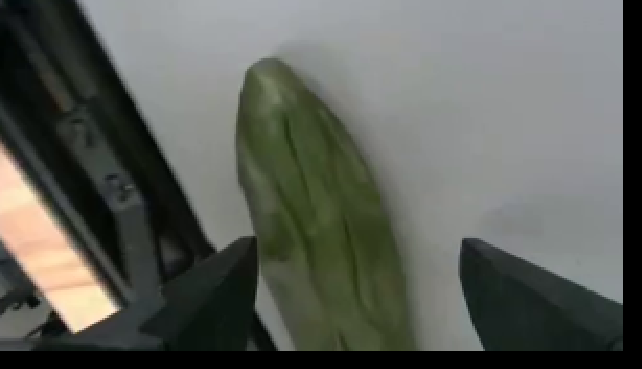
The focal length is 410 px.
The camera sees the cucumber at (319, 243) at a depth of 11.7 centimetres.
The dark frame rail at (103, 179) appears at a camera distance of 15.5 centimetres.
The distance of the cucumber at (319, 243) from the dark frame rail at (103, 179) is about 9.0 centimetres.
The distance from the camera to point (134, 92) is 14.6 centimetres.
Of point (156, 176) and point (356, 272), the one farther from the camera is point (156, 176).
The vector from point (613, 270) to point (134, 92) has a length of 15.8 centimetres.
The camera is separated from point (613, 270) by 10.6 centimetres.
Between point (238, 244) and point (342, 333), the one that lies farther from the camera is point (342, 333).
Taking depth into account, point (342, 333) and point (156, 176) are 8.8 centimetres apart.
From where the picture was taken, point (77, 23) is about 14.0 centimetres away.
